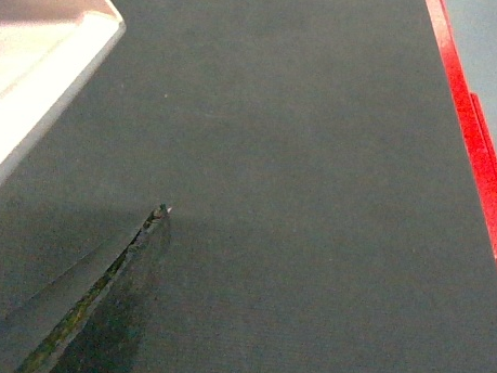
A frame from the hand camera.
From the fingertips, how far forward (along the gripper axis) is the tray at (27, 39)? Tell me briefly.
Still 14.5 centimetres.
What's the lateral misalignment of the tray at (27, 39) relative to the jaws? Tell me briefly.
16.4 centimetres left, approximately.
